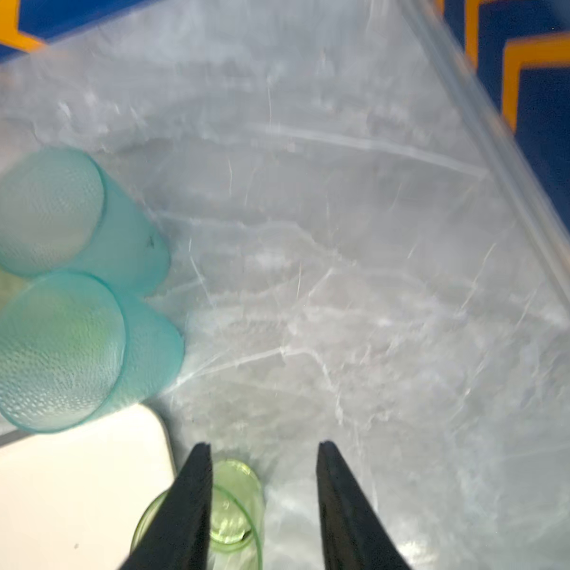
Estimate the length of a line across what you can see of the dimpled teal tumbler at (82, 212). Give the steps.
Real span ≈ 6.5 cm
Opposite edges: (72, 269), (92, 159)
Apparent span = sqrt((92 - 72)^2 + (269 - 159)^2) = 112 px
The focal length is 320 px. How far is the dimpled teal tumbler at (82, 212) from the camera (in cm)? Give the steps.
Depth = focal length * real span / apparent span = 320 * 6.5 / 112 = 18.6 cm
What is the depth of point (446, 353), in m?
0.253
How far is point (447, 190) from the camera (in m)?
0.284
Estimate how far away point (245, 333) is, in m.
0.276
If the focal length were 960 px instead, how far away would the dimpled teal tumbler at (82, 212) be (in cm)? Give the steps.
Depth = focal length * real span / apparent span = 960 * 6.5 / 112 = 55.7 cm
